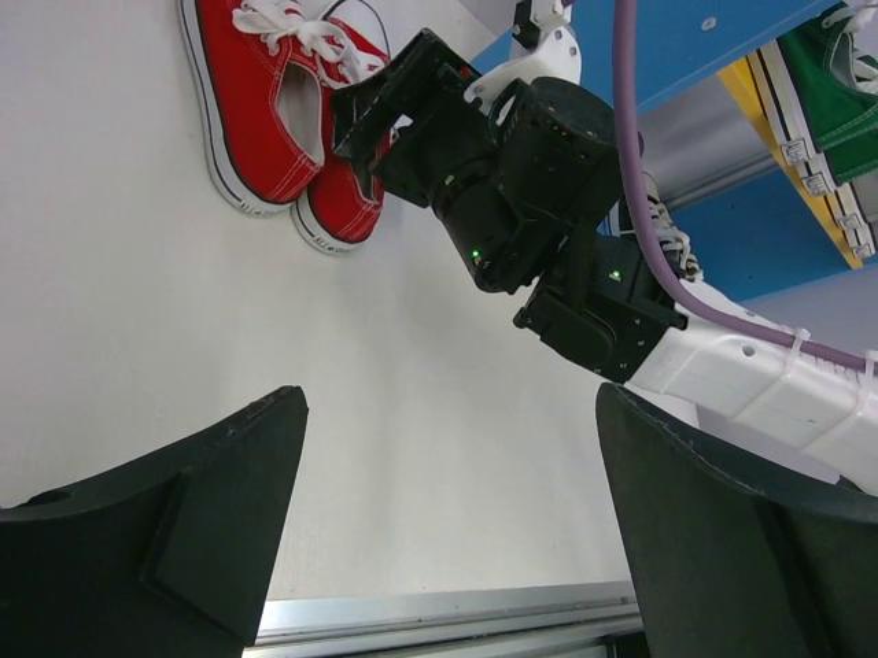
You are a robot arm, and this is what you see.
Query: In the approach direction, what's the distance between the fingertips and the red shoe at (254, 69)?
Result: Something like 29.8cm.
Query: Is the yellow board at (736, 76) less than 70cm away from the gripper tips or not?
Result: yes
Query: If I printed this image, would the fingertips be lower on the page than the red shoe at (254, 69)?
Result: Yes.
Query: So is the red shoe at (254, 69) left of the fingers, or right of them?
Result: I'd say left.
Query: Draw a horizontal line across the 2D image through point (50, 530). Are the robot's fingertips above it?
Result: Yes.
